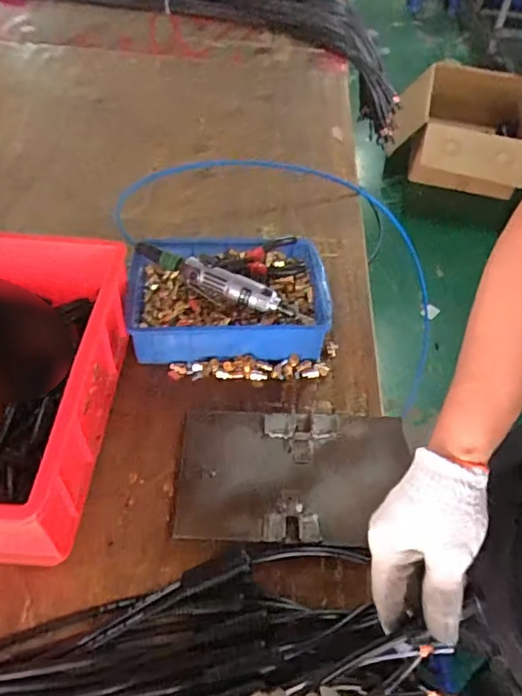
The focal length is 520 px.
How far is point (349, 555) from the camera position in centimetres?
59.3

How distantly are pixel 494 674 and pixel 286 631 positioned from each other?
22.3cm

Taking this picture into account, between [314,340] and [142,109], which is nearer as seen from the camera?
[314,340]

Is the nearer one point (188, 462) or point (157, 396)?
point (188, 462)

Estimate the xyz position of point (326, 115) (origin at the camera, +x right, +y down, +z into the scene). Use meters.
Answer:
(0.155, -0.555, 1.239)

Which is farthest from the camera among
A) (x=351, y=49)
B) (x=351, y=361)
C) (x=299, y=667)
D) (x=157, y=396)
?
(x=351, y=49)

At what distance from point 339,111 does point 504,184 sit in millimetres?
1202

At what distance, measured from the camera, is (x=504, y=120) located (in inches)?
88.93

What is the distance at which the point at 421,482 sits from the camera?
16.65 inches

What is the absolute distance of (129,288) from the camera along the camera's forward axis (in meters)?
0.81

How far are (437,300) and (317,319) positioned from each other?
54.86 inches

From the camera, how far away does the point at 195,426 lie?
0.68 meters

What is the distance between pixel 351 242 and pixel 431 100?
4.992 ft

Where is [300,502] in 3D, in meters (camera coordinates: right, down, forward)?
(0.047, 0.186, 0.632)

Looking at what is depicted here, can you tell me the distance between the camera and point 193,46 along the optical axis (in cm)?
155.9

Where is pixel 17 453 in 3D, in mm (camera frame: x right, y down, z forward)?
(-283, 123, 605)

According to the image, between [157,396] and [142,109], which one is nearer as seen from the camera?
[157,396]

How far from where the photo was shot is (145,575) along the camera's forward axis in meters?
0.58

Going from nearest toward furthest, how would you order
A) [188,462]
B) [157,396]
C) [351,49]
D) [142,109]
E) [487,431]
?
[487,431] < [188,462] < [157,396] < [142,109] < [351,49]

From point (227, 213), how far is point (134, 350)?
38.1 centimetres

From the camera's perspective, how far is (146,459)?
0.68 metres

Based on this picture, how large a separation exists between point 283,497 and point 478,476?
28.1cm

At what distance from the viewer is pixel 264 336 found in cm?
73.6
